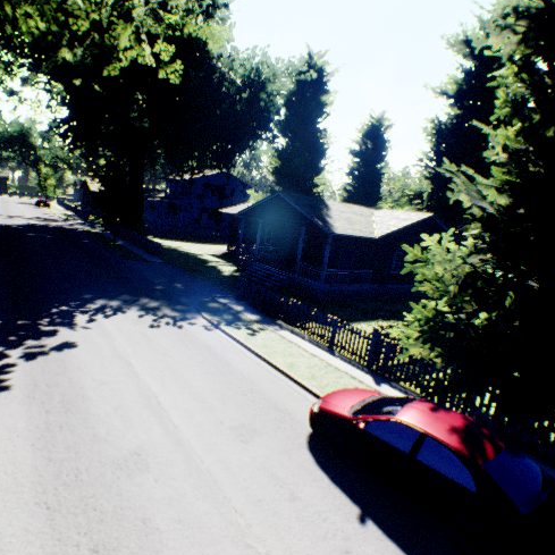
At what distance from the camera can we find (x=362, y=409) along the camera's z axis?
8382 millimetres

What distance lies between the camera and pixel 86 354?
11.0 meters

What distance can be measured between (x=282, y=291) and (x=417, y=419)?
17.8 metres

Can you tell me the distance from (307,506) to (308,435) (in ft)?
7.39

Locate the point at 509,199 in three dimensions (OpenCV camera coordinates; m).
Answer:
(5.26, -1.81, 8.76)

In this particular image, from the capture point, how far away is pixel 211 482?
692cm

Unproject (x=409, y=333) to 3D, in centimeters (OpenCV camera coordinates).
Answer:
(396, 167, 1146)

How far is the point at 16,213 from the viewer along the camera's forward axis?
47.6 meters

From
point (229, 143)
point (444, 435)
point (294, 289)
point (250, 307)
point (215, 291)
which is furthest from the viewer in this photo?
point (229, 143)

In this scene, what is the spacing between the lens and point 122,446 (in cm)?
739

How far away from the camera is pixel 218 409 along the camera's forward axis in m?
9.42

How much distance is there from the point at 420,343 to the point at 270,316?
823 centimetres

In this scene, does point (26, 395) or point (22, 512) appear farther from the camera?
point (26, 395)

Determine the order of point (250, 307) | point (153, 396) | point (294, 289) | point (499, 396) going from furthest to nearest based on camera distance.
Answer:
point (294, 289)
point (250, 307)
point (153, 396)
point (499, 396)

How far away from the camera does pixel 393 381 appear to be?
507 inches

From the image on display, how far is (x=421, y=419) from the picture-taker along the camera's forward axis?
747 cm

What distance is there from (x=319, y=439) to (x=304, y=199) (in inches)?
810

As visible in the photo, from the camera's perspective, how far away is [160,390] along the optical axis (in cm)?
976

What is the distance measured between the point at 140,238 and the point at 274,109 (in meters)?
17.8

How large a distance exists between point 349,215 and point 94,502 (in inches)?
974

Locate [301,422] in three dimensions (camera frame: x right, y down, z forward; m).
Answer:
(0.58, 3.73, 9.54)

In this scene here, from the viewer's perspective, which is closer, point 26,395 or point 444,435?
point 444,435

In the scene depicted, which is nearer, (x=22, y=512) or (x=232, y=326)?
(x=22, y=512)
